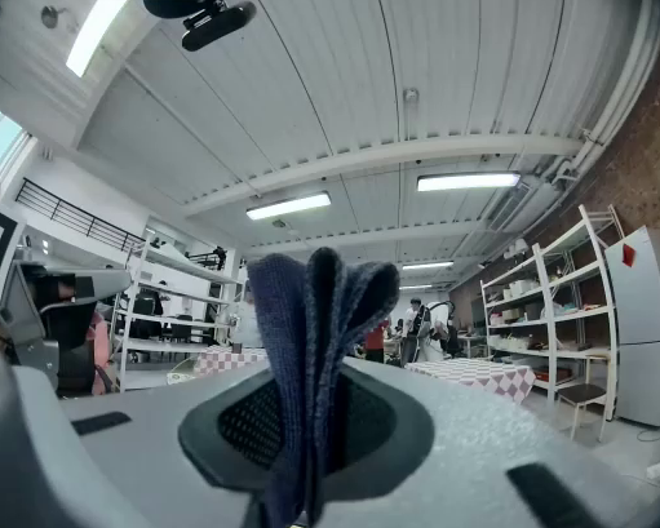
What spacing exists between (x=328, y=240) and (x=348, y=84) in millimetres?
2904

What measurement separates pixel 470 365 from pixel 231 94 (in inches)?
117.69

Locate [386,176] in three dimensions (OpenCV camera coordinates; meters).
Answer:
(0.742, -1.114, 2.341)

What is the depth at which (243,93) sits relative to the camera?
4.096ft

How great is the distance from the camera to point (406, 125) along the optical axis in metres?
1.636

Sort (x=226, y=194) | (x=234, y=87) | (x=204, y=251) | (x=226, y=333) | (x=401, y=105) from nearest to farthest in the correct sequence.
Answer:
(x=234, y=87), (x=401, y=105), (x=226, y=194), (x=226, y=333), (x=204, y=251)

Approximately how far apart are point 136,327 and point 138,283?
3.205 feet

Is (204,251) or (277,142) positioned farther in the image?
(204,251)

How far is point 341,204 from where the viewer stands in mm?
2946

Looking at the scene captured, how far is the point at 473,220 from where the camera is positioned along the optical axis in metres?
3.220

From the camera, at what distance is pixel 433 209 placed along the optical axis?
301.3 centimetres

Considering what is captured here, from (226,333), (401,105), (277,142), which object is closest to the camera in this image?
(401,105)

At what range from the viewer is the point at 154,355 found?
250.7 centimetres

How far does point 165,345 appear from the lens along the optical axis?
6.739 feet

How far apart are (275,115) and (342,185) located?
125.5 centimetres

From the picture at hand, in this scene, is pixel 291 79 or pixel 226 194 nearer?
pixel 291 79

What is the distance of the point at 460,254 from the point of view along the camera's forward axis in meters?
4.398

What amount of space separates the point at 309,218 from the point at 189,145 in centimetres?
213.8

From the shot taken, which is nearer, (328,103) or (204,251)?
(328,103)

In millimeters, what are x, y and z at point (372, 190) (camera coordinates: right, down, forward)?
(607, -1022, 2612)

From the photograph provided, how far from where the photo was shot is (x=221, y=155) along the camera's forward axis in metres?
1.888

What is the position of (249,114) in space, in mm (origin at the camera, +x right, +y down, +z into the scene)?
(-723, -1423, 1458)

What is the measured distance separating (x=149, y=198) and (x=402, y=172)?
3738 millimetres
